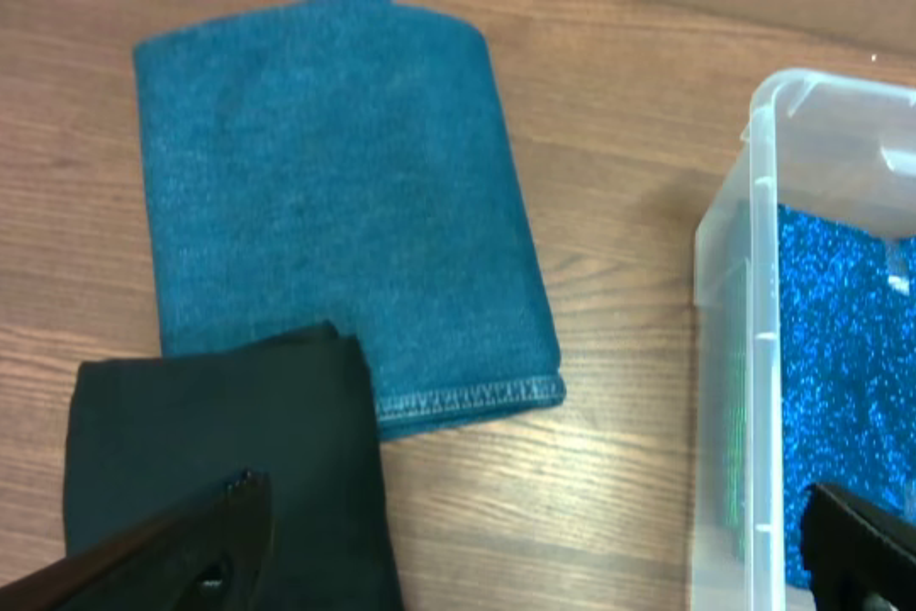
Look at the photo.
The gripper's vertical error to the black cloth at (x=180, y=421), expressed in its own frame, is 9.2 cm down.
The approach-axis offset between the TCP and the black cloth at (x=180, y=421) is 13.9 cm.
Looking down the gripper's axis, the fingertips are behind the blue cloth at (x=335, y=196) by 25.9 cm.
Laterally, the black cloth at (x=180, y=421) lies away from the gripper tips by 16.9 cm to the left.
